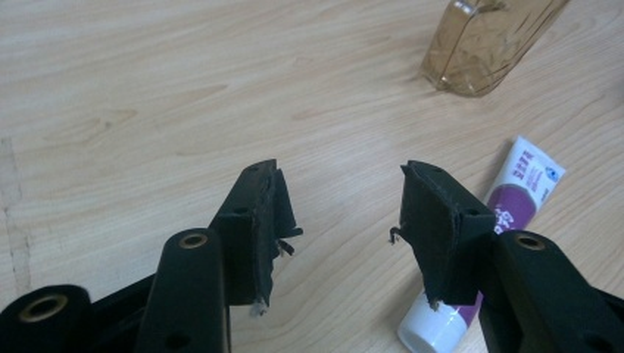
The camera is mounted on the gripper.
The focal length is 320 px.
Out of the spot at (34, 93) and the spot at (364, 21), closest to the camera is the spot at (34, 93).
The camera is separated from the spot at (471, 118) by 0.282 metres.
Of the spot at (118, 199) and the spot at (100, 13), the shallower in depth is the spot at (118, 199).
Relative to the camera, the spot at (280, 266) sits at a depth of 0.194 metres.
